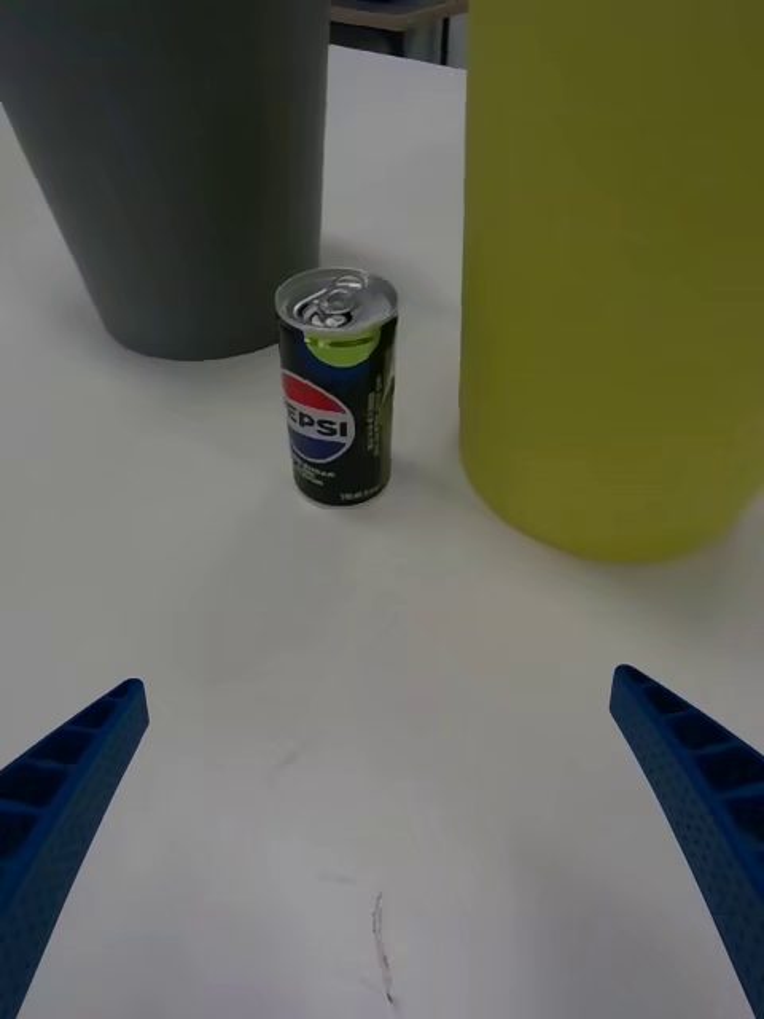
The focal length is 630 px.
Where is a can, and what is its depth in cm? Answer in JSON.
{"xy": [335, 344], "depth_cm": 24.8}
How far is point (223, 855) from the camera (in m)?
0.203
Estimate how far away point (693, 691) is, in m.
0.253
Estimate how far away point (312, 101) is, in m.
0.340
